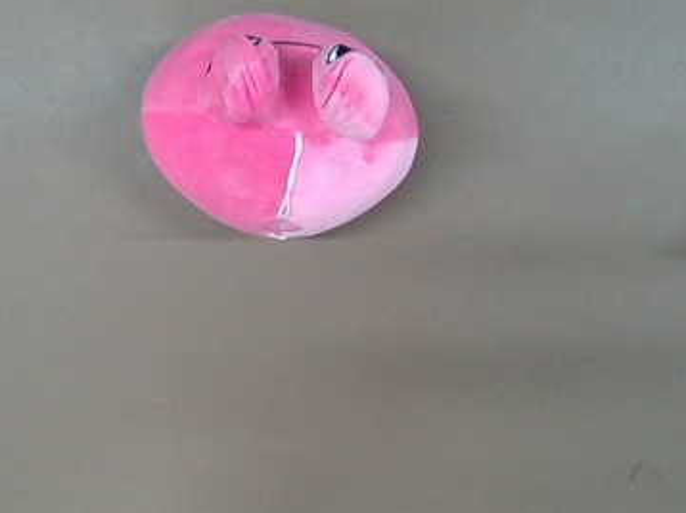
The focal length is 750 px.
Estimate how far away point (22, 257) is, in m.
0.617
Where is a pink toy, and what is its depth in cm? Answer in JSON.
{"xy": [278, 127], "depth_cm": 44.5}
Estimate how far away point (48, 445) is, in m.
0.651
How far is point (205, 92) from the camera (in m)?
0.418
